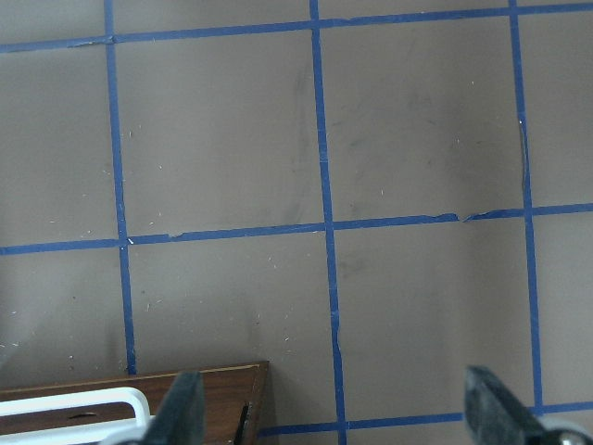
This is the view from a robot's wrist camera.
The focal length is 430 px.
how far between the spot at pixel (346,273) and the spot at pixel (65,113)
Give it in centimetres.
38.3 centimetres.
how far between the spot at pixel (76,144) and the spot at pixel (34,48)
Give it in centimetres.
12.3 centimetres.
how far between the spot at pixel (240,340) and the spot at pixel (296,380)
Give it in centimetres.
8.3 centimetres.
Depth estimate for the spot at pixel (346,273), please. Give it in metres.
0.513 metres.
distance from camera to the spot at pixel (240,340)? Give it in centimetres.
51.3 centimetres.
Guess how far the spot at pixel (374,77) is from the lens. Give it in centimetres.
51.0 centimetres.
